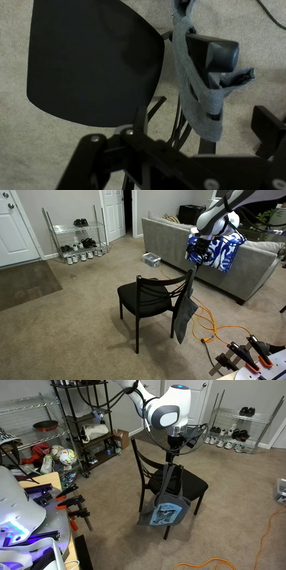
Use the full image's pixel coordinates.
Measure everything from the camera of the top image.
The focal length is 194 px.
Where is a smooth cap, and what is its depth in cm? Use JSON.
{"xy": [222, 56], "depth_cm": 15.1}
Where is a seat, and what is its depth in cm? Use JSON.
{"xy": [91, 66], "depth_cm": 61.0}
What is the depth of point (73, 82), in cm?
63.9
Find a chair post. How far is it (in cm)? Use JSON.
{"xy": [198, 50], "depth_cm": 18.0}
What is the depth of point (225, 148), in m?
1.184
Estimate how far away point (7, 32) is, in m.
1.126
